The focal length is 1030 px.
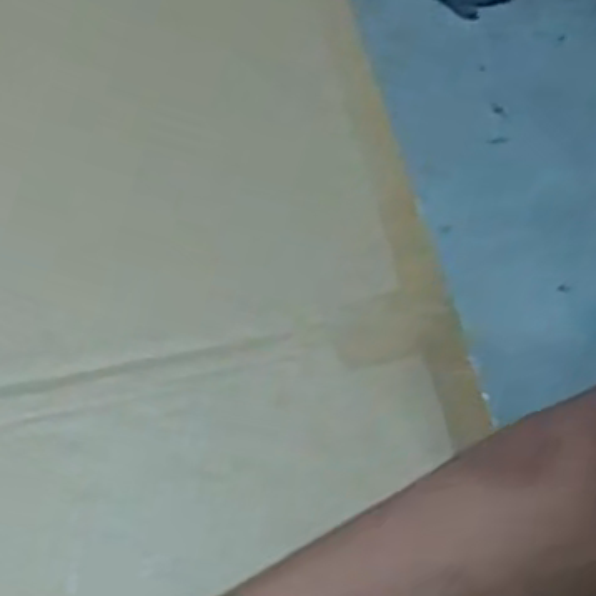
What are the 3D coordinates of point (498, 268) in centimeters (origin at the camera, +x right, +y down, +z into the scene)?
(30.3, -4.2, 156.4)

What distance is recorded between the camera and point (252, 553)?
52.0 centimetres

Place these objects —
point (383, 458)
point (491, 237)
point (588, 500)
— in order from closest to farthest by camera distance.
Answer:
point (588, 500) < point (383, 458) < point (491, 237)

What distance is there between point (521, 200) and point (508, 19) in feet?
1.250

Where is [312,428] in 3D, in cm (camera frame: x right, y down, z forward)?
(0.7, 6.8, 52.6)

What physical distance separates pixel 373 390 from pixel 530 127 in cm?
126.4

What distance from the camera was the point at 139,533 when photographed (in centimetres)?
52.4

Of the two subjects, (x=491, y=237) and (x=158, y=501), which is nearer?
(x=158, y=501)

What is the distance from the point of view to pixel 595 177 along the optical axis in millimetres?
1642

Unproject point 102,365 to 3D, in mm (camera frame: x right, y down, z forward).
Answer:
(-105, 37, 553)

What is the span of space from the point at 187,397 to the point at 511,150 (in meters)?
1.243

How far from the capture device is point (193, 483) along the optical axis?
0.529 metres

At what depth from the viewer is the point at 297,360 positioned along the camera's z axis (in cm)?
54.2

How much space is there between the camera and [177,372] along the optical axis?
54.8cm

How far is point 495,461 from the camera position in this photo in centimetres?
43.0

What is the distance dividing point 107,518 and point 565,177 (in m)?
1.275

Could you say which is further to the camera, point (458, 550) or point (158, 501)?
point (158, 501)

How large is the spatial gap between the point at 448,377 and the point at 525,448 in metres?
0.108

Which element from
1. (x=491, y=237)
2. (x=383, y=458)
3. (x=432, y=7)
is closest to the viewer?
(x=383, y=458)

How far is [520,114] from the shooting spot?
5.620ft

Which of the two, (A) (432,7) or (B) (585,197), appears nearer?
(B) (585,197)

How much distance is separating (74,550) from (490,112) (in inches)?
52.76

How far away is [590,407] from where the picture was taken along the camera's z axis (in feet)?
1.403
